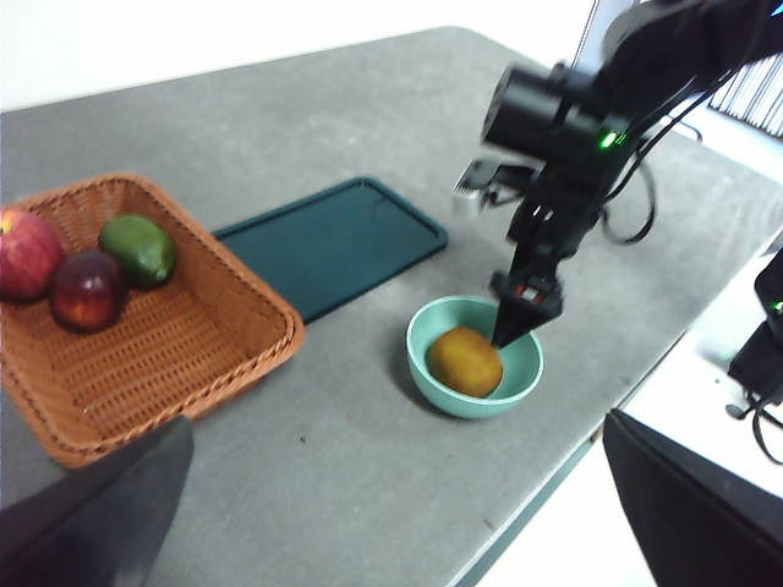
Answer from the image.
Fingertips to the green fruit at pixel column 140, row 247, what's the distance? (in centimeters)
Answer:
44.5 centimetres.
Find the left/right offset of the bowl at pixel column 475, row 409 relative to the tips of the gripper. (in centimeters)
Answer:
Right 6.1 centimetres.
How far do the arm's fingertips sit from the dark red fruit at pixel column 83, row 290? (in centimeters)
Answer:
41.7 centimetres.
